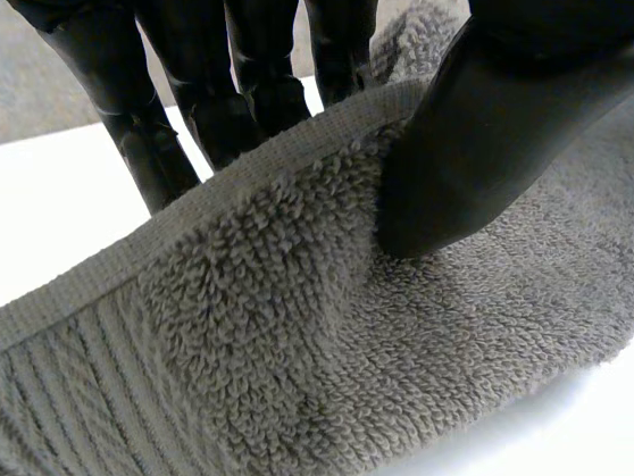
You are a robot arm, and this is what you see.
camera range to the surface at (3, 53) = 0.502 m
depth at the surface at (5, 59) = 0.504 m
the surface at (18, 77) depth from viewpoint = 0.516 m
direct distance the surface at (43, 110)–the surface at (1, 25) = 0.092 m
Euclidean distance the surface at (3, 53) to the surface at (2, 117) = 0.071 m
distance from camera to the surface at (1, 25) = 0.490 m
